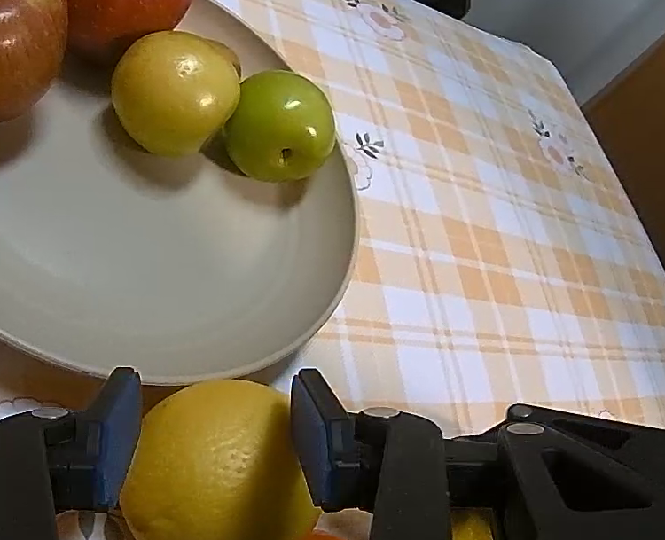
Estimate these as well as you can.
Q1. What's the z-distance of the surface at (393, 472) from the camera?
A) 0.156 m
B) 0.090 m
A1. B

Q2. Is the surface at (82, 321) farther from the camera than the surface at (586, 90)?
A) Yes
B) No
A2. B

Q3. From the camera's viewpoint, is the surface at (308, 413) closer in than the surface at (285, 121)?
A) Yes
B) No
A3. A

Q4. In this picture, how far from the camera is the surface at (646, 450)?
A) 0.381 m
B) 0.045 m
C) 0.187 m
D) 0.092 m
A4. C

